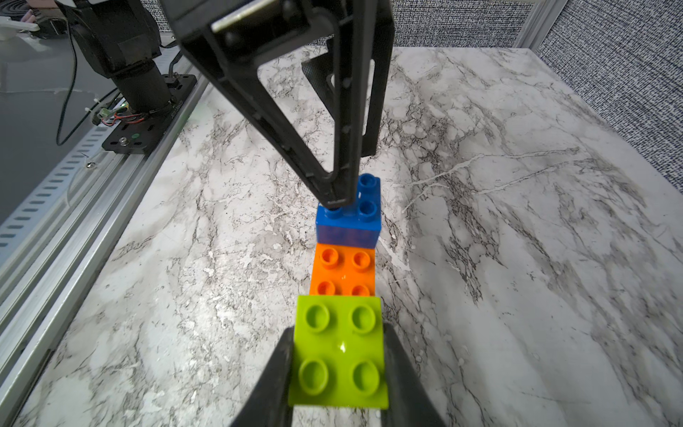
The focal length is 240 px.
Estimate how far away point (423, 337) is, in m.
0.219
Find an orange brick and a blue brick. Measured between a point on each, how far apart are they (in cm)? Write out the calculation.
Orange brick: at (342, 274), depth ≈ 11.2 cm
Blue brick: at (349, 226), depth ≈ 11.0 cm
Difference across the image ≈ 2.2 cm
Depth difference = 11.2 - 11.0 = 0.2 cm
Distance = sqrt(difference across the image^2 + depth difference^2) = sqrt(2.2^2 + 0.2^2) = 2.2 cm
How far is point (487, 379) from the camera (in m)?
0.202
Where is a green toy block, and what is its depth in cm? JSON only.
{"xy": [338, 362], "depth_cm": 8.0}
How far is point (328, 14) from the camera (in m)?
0.068
